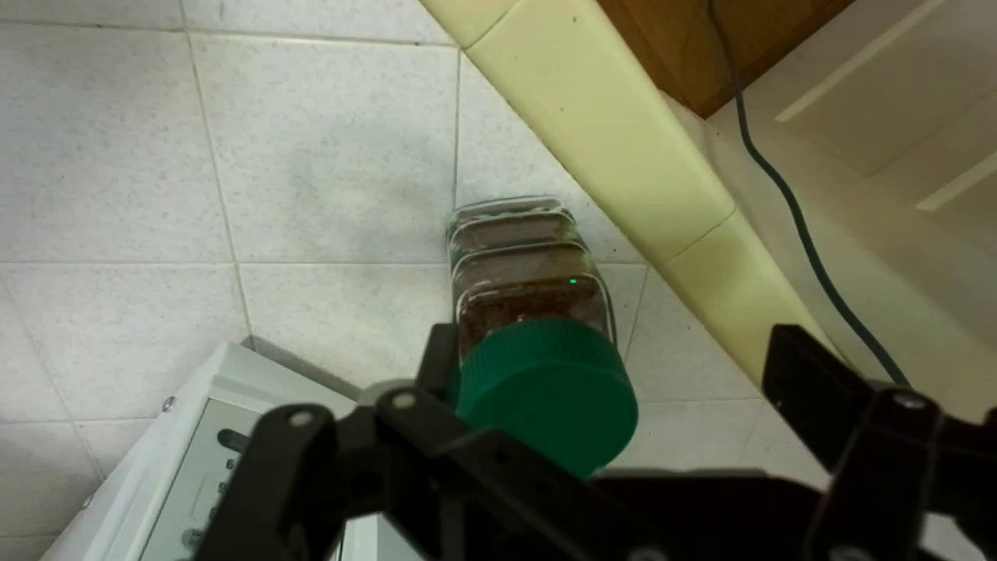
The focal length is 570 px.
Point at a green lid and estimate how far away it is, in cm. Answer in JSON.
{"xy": [550, 398], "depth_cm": 19.7}
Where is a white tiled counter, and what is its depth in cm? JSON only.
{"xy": [335, 156], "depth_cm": 25.8}
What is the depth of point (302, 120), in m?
0.248
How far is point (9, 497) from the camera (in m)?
0.357
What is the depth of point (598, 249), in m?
0.303
